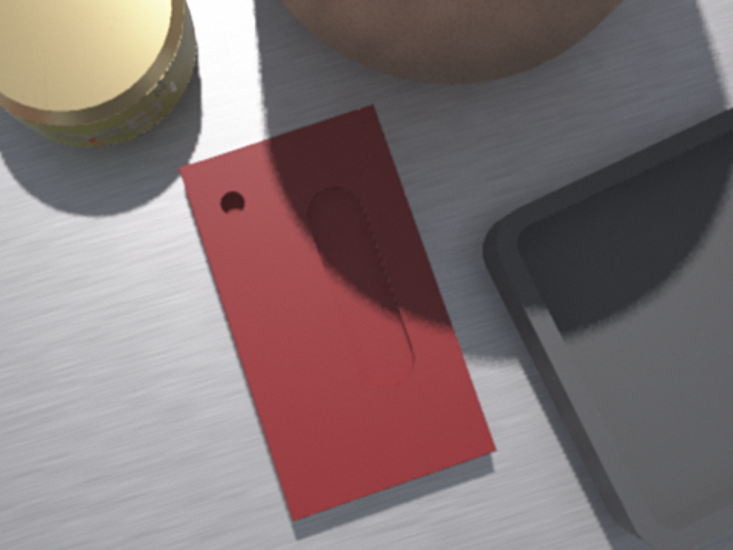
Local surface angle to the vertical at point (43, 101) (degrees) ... 88
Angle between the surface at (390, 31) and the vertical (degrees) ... 1
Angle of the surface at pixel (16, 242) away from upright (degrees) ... 90
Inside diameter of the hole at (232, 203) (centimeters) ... 1
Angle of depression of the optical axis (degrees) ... 83
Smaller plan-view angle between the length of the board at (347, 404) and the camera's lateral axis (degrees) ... 71
